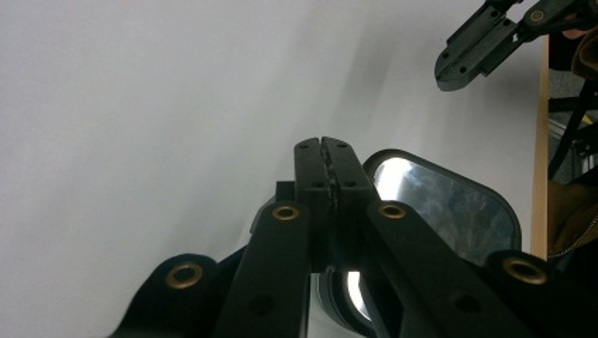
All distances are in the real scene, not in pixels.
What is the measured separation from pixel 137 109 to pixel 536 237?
1.003ft

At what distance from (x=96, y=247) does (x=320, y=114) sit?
16.6 centimetres

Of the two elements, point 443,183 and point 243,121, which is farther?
point 243,121

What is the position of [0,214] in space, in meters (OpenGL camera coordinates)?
(-0.161, -0.025, -0.164)

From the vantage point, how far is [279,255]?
62 millimetres

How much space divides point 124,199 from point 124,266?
3.9 cm

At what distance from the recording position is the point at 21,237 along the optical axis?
162mm

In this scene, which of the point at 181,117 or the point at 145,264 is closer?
the point at 145,264

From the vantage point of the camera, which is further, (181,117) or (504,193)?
(504,193)

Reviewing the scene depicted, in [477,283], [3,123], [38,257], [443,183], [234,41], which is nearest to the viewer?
[477,283]

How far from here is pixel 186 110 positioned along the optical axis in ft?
0.687

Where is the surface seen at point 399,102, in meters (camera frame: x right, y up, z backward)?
(0.083, 0.056, -0.253)

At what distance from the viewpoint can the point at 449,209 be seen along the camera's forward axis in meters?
0.111

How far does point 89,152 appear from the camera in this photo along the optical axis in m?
0.186

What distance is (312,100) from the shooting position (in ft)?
0.771

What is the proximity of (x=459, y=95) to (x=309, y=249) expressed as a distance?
0.851 feet

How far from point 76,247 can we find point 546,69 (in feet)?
1.403

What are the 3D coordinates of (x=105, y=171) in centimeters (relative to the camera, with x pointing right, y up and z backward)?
(-11.7, -0.1, -18.4)

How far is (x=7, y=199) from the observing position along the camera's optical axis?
0.167 m

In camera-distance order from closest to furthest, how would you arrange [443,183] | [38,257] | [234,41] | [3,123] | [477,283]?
[477,283]
[443,183]
[38,257]
[3,123]
[234,41]

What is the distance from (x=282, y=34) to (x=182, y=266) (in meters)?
0.232

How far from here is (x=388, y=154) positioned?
12.1 centimetres

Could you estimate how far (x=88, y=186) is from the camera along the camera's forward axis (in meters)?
0.178
